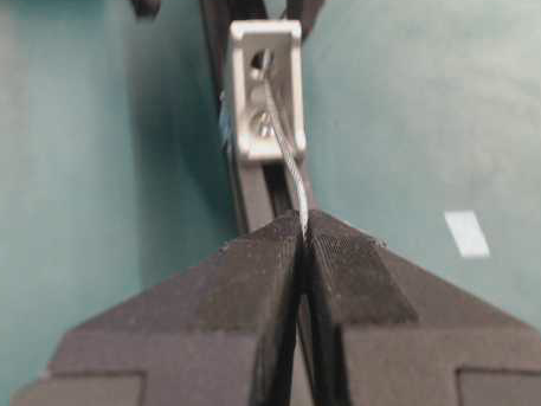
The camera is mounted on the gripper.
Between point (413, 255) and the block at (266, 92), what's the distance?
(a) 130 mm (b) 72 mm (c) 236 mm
b
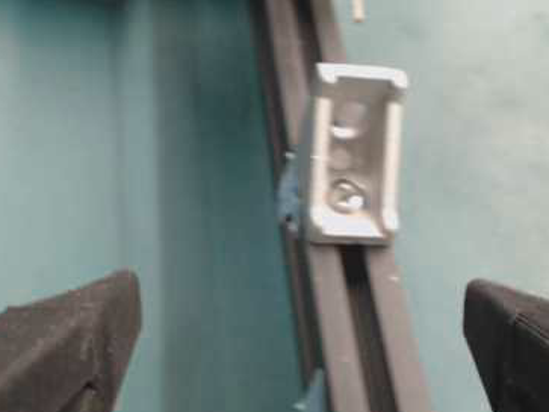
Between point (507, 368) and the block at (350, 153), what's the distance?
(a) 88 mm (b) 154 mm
a
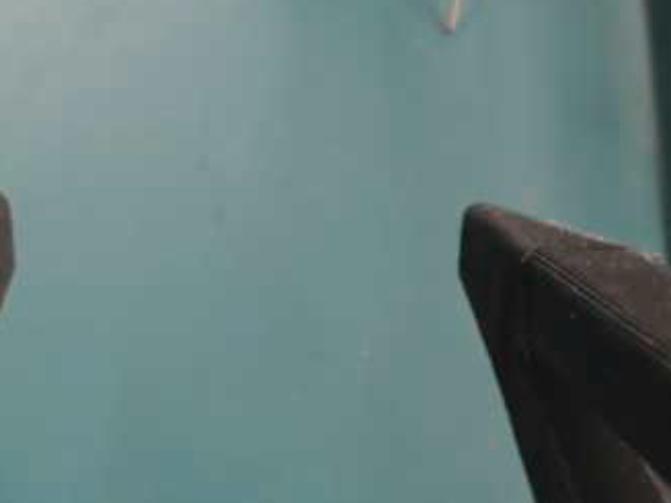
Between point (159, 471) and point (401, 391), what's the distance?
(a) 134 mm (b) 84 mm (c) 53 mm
c
